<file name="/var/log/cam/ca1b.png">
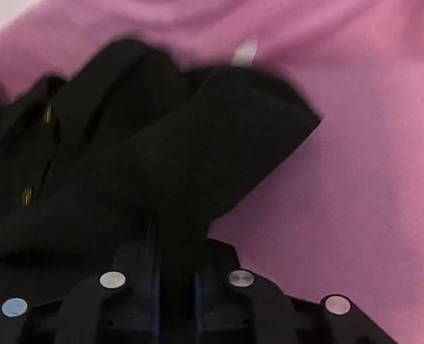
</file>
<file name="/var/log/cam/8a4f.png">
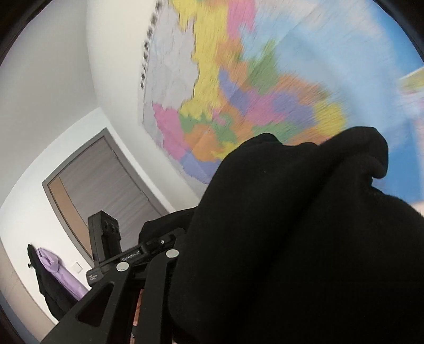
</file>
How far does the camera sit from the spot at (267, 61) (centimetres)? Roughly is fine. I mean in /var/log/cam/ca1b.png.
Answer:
About 20 cm.
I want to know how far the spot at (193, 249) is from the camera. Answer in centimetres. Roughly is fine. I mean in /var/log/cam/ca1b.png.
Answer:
About 10 cm.
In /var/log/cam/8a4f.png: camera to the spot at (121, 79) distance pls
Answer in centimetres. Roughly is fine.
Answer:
About 60 cm.
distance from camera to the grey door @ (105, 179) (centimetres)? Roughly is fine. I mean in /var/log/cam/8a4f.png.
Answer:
About 125 cm.
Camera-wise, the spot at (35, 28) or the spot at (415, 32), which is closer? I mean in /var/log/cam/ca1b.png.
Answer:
The spot at (415, 32).
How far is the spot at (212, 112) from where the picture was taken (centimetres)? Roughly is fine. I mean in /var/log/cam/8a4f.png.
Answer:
About 37 cm.
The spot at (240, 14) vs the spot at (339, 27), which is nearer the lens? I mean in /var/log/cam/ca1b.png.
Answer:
The spot at (339, 27).
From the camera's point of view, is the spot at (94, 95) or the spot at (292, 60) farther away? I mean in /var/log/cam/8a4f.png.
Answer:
The spot at (94, 95).
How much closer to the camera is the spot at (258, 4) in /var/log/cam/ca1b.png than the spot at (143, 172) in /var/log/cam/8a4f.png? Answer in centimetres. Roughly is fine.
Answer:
114 cm.
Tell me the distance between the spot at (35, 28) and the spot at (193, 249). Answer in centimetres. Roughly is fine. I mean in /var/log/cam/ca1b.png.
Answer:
About 31 cm.
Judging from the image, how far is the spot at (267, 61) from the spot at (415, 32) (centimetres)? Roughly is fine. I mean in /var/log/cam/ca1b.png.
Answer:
About 11 cm.
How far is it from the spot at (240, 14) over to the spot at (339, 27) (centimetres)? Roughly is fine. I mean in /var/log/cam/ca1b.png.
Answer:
About 7 cm.
